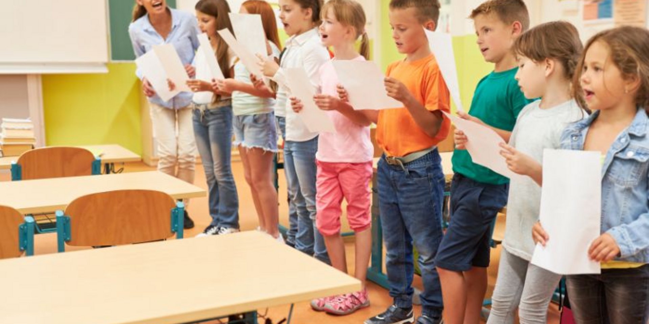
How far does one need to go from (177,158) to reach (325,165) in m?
1.84

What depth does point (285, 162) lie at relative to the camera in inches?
132

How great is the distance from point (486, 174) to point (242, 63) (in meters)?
1.91

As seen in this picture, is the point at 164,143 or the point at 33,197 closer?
the point at 33,197

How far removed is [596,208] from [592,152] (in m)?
0.13

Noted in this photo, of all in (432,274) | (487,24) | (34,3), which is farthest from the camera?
(34,3)

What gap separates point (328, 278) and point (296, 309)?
1567mm

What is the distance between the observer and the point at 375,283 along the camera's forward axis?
3.39 m

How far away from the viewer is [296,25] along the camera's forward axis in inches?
123

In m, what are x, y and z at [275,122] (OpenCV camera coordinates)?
(-0.28, -0.22, 3.79)

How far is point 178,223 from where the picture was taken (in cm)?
230

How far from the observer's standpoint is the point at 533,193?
6.03 feet

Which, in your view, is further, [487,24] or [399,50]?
[399,50]

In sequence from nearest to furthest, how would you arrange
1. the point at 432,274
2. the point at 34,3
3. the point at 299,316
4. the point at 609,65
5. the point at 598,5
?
the point at 609,65
the point at 432,274
the point at 299,316
the point at 598,5
the point at 34,3

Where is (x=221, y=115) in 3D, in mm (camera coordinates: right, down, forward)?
(-619, -278, 4008)

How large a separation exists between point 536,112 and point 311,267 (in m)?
0.76

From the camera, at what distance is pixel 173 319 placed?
4.22 feet

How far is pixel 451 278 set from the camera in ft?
7.37

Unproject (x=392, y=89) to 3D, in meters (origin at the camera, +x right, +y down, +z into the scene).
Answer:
(0.23, -0.24, 2.22)

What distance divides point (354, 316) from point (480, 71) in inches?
152

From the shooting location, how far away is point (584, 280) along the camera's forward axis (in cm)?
165

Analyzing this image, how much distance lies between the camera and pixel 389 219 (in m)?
2.56

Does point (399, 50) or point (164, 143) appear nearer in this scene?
point (399, 50)
